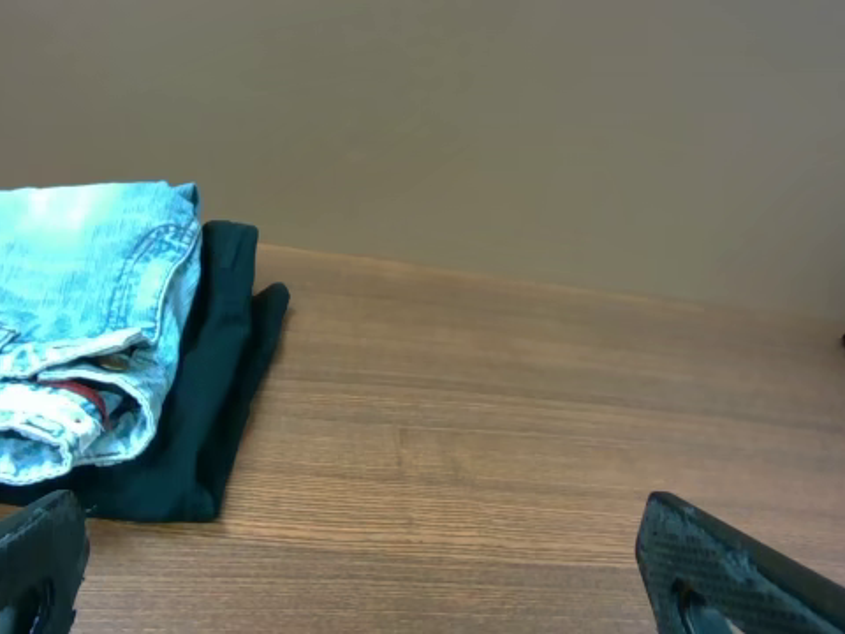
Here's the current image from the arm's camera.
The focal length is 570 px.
From where the picture was taken, the dark garment at (x=164, y=486) is about 0.283 m away.
The side-to-side move that centers the gripper on the dark garment at (x=164, y=486) is 0.100 m left.
